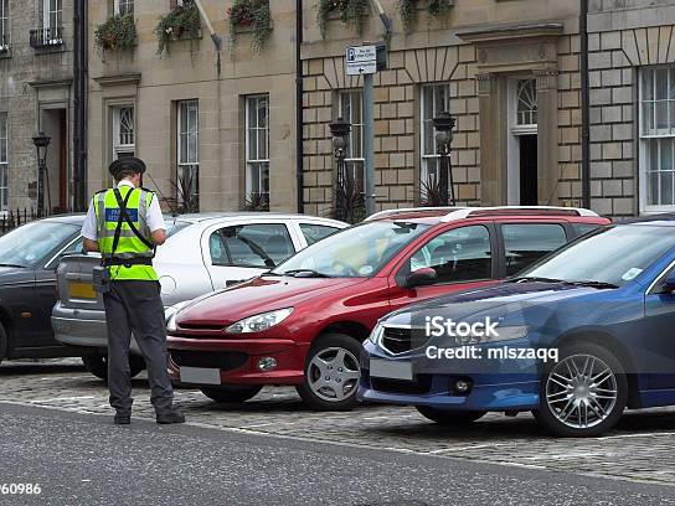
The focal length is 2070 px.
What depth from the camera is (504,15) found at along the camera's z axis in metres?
34.5

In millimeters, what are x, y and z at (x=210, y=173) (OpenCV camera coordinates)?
(-2525, -1589, 41100)

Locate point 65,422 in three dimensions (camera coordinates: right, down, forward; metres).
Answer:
(-2.00, 1.25, 15.24)

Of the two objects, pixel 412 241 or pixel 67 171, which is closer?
pixel 412 241

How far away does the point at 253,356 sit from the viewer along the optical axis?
15.8m

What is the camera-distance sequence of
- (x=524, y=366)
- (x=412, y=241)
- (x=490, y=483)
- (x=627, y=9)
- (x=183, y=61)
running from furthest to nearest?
(x=183, y=61) → (x=627, y=9) → (x=412, y=241) → (x=524, y=366) → (x=490, y=483)

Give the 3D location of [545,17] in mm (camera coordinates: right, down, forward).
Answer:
(3386, -3831, 33711)

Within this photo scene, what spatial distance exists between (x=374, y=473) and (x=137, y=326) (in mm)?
3822

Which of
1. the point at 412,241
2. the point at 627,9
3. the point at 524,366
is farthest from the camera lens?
the point at 627,9

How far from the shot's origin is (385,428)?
14.9 m

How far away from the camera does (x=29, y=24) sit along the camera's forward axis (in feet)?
152

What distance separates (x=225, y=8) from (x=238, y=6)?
2.18ft

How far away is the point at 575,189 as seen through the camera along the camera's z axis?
110 ft

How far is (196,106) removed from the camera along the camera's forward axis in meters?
41.9

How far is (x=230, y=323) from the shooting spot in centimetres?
1581

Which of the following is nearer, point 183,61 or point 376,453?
point 376,453

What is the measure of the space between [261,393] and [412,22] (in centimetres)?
1912

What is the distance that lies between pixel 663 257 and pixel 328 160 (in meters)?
24.5

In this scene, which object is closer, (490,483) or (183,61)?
(490,483)

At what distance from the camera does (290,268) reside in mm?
17173

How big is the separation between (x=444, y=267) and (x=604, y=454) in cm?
383

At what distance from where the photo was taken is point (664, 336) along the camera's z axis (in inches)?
553

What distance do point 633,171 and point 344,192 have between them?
20.1 feet
